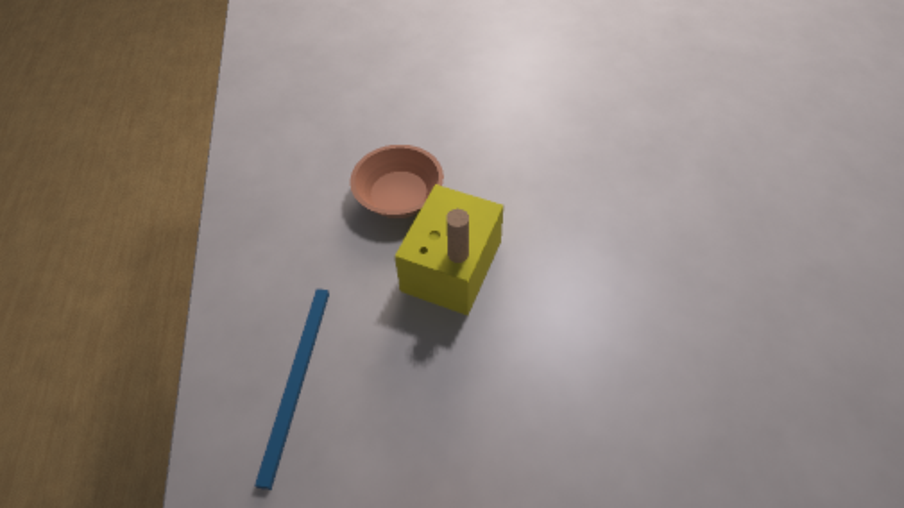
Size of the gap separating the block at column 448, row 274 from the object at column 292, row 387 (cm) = 6
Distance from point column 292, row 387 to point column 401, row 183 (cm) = 23
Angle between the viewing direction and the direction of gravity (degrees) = 34
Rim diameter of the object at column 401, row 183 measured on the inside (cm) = 8
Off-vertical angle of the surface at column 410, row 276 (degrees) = 0
